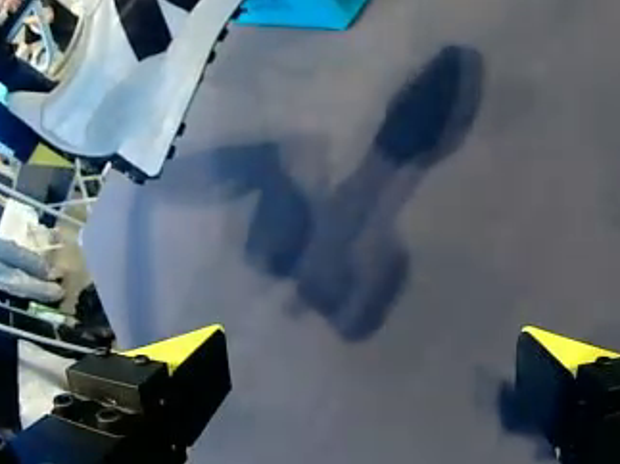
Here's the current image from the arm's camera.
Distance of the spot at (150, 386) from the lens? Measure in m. 0.077 metres
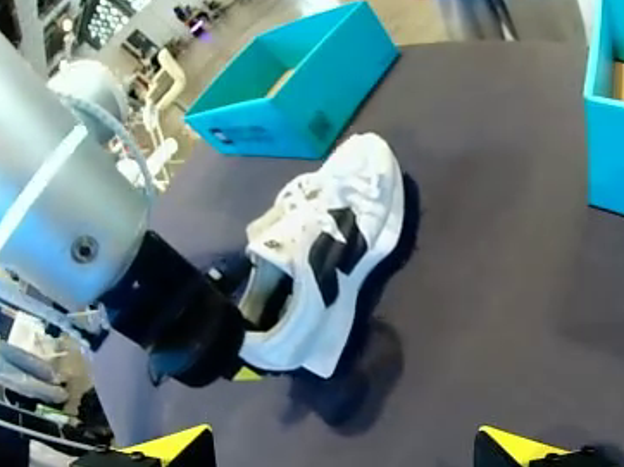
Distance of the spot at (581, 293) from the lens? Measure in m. 0.262 metres
